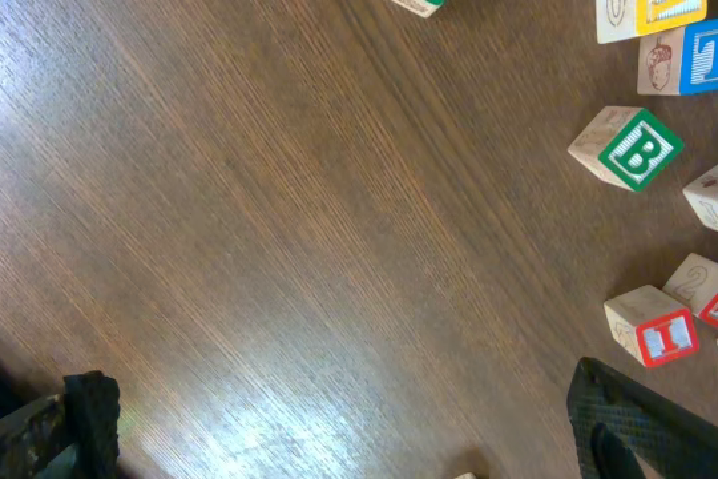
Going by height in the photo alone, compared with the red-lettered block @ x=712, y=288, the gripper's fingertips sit lower.
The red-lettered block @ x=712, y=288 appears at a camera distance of 237 millimetres.
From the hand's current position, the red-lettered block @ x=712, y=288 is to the right.
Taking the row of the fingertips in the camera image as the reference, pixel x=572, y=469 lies below it.
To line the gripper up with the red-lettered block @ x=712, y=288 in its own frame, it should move 212 millimetres to the right and 55 millimetres down.
